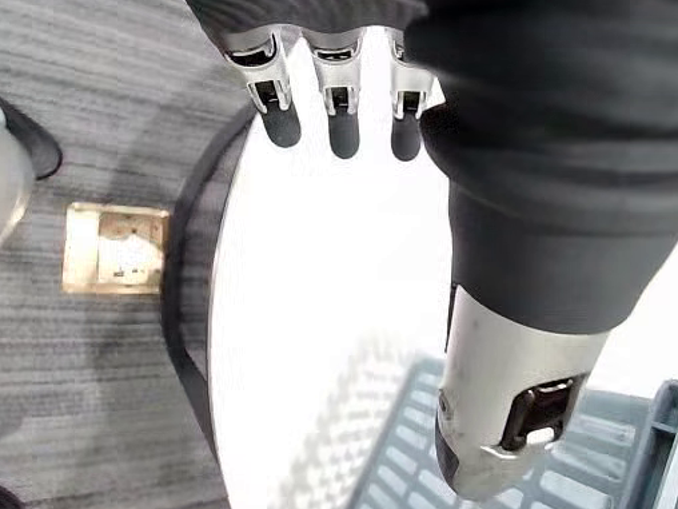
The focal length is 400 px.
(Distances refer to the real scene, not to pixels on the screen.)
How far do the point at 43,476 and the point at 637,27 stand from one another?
701mm

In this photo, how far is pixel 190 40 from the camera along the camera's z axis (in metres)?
0.601

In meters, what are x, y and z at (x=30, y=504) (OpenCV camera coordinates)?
(-0.374, 0.304, 0.535)

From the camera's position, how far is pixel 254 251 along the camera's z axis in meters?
0.265

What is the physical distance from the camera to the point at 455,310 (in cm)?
8.5

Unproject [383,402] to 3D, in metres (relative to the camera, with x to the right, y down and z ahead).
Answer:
(0.034, 0.112, 0.304)

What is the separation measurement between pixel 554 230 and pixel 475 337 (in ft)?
0.096

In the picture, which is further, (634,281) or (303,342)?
(303,342)

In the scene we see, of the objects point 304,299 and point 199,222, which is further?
point 199,222

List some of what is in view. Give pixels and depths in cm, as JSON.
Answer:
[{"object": "basket", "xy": [547, 508], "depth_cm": 18.4}]

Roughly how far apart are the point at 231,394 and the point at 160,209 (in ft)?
1.326

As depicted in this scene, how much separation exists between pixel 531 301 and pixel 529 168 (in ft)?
0.082

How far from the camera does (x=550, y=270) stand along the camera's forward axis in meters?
0.064

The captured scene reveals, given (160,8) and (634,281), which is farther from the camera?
(160,8)

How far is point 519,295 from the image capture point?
0.225ft

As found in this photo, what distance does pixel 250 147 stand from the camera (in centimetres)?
26.2

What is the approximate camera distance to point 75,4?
552mm

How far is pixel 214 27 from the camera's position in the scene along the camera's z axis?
105 millimetres
